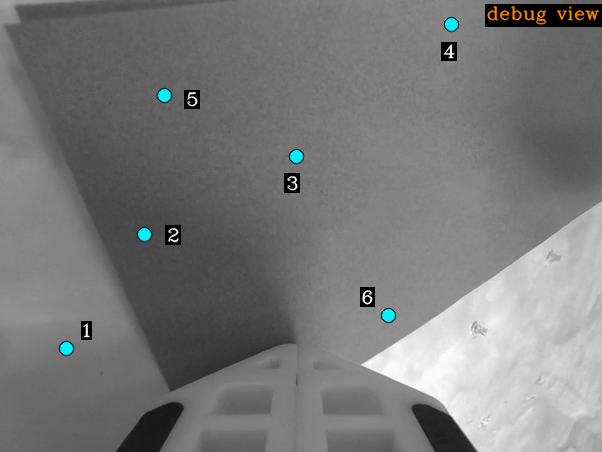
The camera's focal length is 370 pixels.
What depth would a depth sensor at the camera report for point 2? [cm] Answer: 6.8 centimeters
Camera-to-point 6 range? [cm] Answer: 10.9 centimeters
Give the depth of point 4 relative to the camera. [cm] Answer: 9.4 centimeters
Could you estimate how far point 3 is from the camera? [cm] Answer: 8.0 centimeters
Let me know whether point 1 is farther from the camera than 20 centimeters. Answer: no
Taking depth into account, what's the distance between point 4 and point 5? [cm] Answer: 7.6 centimeters
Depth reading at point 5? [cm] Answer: 6.3 centimeters
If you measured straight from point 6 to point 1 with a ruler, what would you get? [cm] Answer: 8.2 centimeters
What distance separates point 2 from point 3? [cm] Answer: 3.5 centimeters
